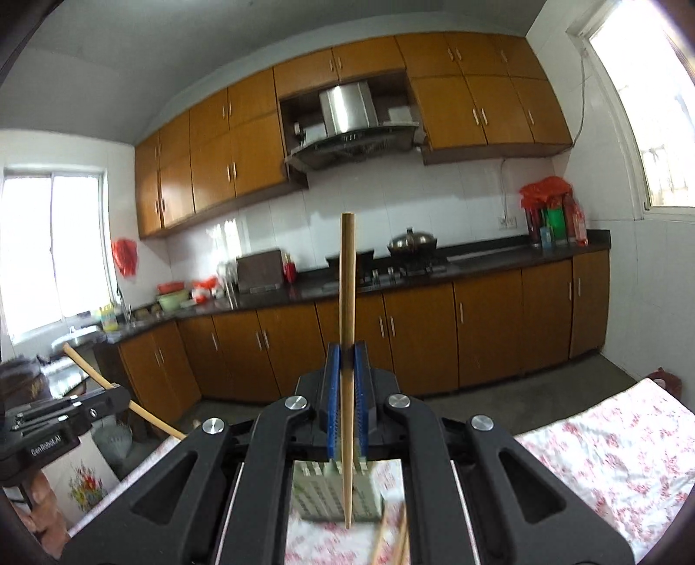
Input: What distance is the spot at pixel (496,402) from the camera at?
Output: approx. 1.24 metres
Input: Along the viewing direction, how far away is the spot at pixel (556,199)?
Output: approx. 1.37 metres
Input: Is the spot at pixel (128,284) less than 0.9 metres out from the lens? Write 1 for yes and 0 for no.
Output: 0
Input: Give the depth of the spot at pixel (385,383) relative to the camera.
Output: approx. 0.09 metres
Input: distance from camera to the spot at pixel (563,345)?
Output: approx. 1.24 metres
